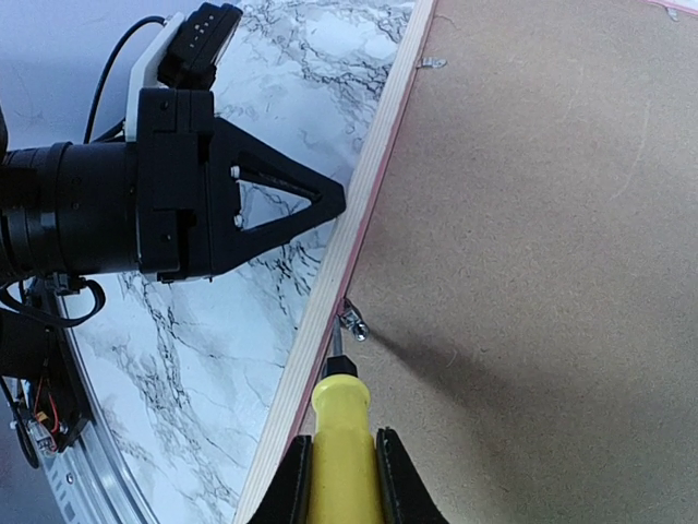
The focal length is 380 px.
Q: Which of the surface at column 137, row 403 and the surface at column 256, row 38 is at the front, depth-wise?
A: The surface at column 137, row 403
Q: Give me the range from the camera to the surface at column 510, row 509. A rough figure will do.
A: 13 cm
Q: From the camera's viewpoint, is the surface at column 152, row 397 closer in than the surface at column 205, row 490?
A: No
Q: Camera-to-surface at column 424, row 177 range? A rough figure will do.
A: 20 cm
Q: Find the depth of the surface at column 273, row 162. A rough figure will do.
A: 16 cm
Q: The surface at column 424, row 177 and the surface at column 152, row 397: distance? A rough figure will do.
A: 22 cm
